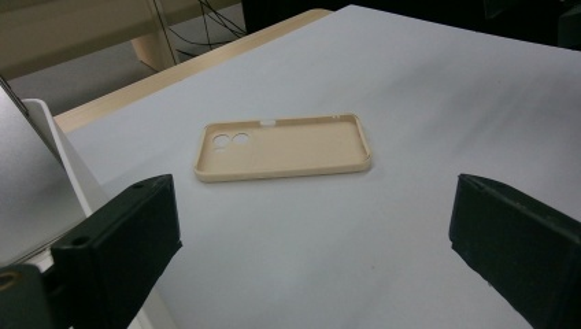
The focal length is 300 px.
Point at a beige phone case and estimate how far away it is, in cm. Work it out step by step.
Pixel: (302, 147)
Edges: (199, 153), (364, 142)
Size in pixels = √((364 − 199)² + (153 − 142)²) = 165 px
Real size ≈ 16.9 cm
Depth = focal length × real size / size in pixels = 300 × 16.9 / 165 = 30.7 cm
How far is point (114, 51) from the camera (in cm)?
222.1
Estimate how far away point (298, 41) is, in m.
0.50
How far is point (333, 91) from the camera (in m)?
0.38
